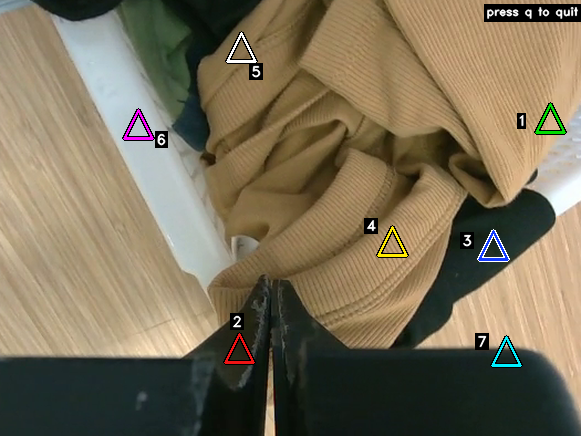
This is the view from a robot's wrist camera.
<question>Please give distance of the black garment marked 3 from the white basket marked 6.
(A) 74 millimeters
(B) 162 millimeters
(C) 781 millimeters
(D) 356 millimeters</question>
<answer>(B)</answer>
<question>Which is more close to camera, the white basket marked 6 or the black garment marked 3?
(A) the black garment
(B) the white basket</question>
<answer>(B)</answer>
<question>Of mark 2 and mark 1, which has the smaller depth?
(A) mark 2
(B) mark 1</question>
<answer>(A)</answer>
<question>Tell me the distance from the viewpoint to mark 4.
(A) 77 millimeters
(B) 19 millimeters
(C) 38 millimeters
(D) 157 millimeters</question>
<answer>(D)</answer>
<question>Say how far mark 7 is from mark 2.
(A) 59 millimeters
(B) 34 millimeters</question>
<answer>(A)</answer>
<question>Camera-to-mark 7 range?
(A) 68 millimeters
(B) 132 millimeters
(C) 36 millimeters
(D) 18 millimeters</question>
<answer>(C)</answer>
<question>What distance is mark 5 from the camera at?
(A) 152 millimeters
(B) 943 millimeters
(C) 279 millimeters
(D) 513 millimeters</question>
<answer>(A)</answer>
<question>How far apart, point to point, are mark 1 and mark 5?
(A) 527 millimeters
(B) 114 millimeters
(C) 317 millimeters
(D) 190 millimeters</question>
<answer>(B)</answer>
